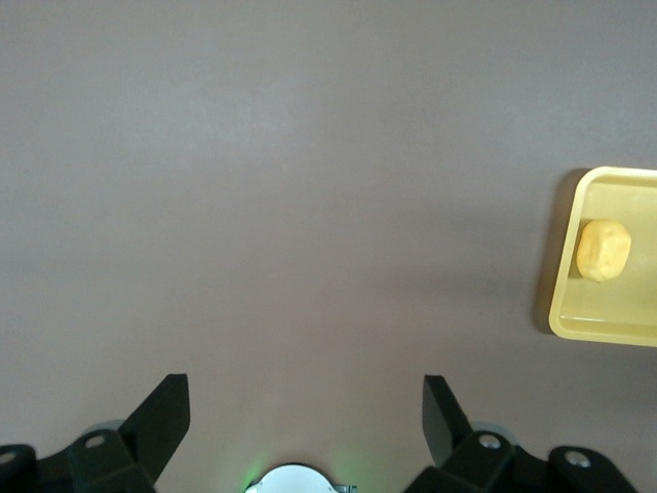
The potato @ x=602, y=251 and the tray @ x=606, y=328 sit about 14.1 cm from each other.
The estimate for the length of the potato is 8.9 cm.
